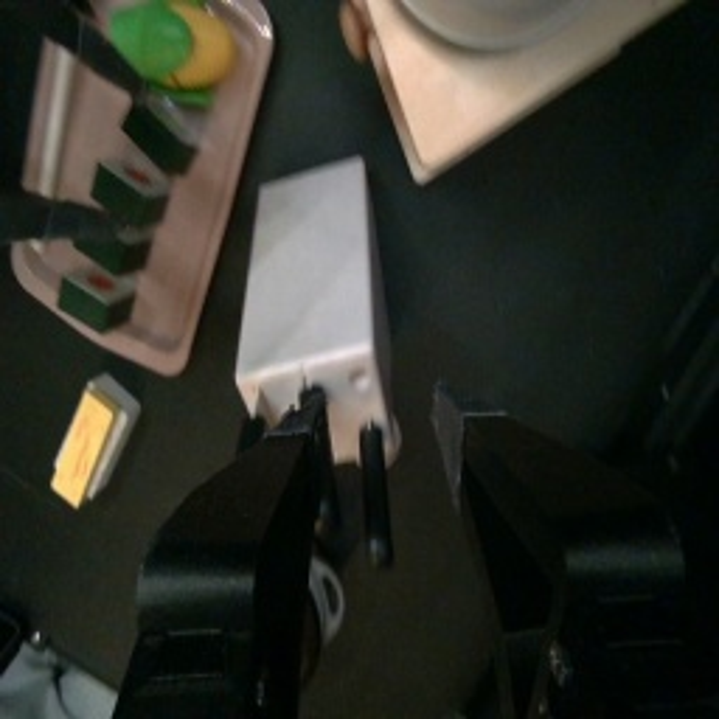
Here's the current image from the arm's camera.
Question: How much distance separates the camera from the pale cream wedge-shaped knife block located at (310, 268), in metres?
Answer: 0.242 m

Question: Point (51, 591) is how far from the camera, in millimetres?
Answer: 418 mm

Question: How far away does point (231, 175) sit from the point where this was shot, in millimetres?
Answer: 317 mm

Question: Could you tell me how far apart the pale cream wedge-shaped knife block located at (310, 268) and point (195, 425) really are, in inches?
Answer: 7.4 in

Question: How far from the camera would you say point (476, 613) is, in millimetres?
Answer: 376 mm

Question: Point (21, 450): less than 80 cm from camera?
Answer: yes

